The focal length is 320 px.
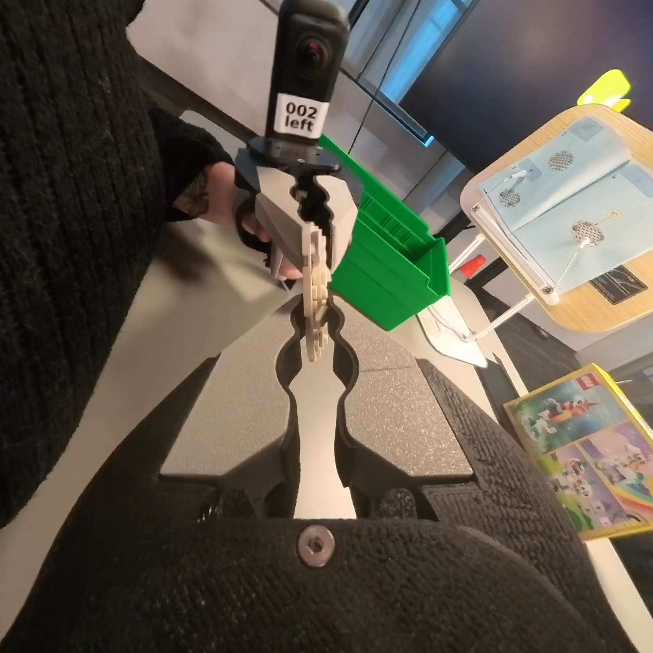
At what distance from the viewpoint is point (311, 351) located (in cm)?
13.4

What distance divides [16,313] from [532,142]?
0.70m

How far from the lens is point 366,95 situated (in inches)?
94.73

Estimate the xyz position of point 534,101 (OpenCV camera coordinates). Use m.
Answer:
(0.783, -0.855, 1.222)

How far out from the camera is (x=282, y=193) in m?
0.19

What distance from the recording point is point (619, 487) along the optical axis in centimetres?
39.3

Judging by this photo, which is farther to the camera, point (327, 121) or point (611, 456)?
point (327, 121)

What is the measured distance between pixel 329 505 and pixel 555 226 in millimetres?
505

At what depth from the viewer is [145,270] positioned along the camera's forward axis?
0.673 ft

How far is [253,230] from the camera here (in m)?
0.26

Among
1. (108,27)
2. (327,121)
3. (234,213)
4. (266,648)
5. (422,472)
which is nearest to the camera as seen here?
(266,648)

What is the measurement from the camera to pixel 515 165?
550 mm

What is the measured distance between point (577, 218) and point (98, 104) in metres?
0.57

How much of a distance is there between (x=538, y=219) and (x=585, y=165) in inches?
3.47

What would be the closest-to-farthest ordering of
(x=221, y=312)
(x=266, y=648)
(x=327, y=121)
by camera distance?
(x=266, y=648), (x=221, y=312), (x=327, y=121)

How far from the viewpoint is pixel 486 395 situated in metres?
0.53

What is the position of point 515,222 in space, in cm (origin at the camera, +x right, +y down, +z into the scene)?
(30.2, -16.7, 51.8)

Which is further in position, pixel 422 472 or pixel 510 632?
pixel 422 472

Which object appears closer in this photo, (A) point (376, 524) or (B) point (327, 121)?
(A) point (376, 524)

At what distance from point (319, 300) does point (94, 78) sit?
0.414 ft

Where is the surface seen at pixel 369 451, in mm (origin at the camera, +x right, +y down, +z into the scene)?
(9, 27, 69)

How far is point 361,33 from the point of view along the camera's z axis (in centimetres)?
217.9

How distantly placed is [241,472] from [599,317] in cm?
52.2
